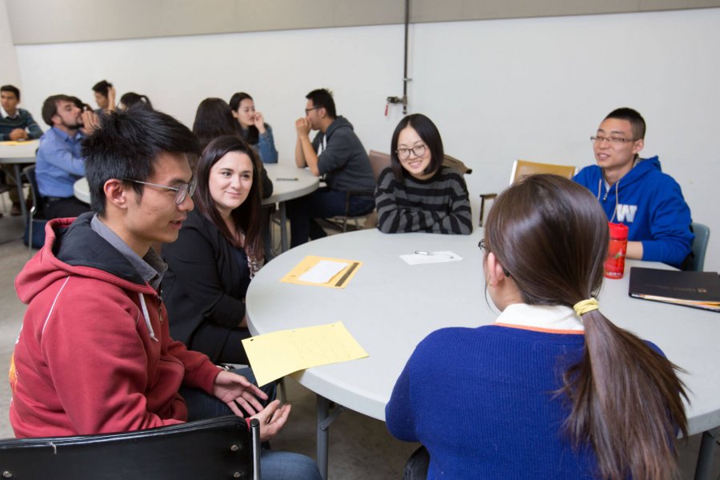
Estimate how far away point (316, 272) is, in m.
1.716
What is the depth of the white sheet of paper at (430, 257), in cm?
186.9
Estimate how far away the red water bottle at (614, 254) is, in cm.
166.9
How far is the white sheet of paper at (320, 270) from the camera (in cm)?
171.8
